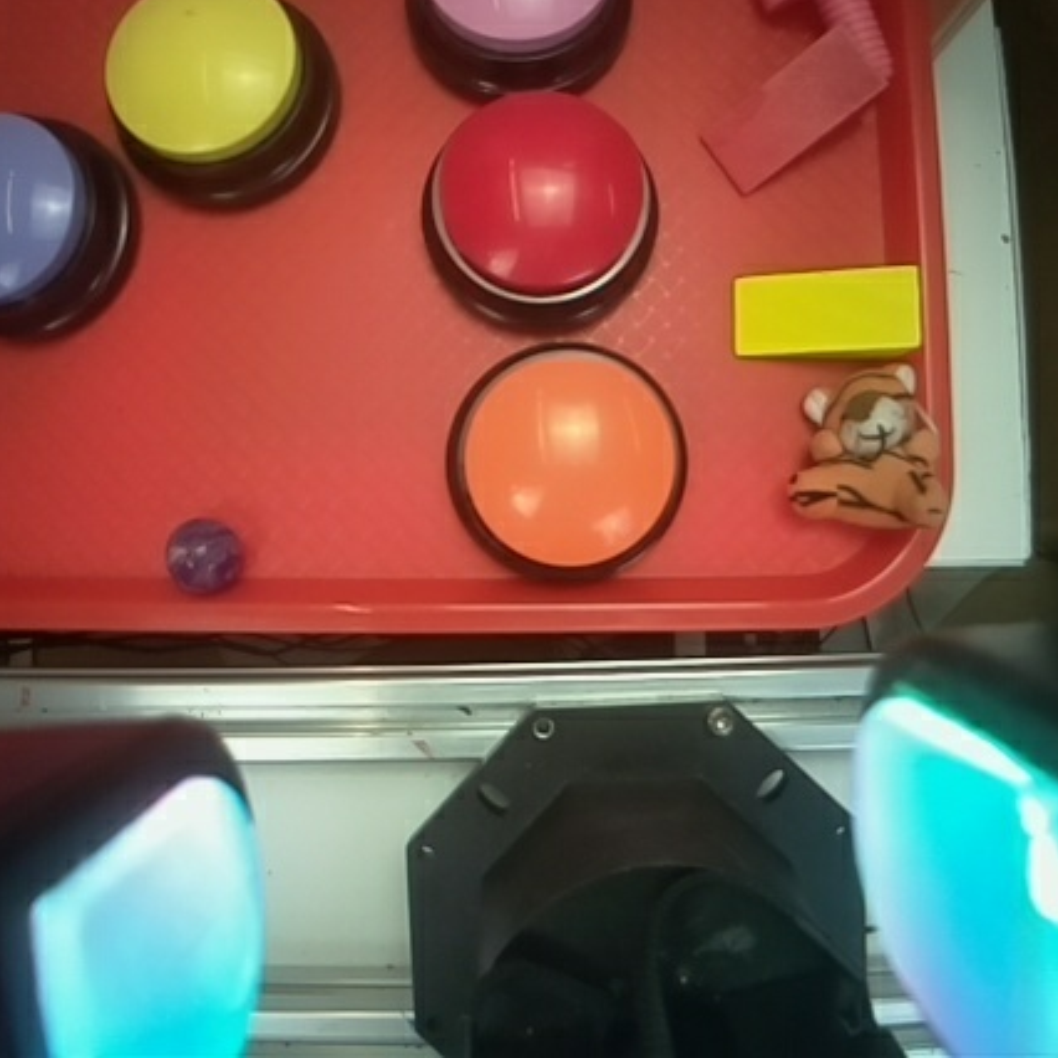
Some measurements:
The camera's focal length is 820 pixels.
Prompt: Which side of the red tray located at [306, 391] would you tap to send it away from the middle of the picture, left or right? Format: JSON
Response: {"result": "right"}

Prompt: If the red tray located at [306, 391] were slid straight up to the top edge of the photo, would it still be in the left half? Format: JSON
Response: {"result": "yes"}

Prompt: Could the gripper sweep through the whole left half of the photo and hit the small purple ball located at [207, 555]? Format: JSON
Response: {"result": "yes"}

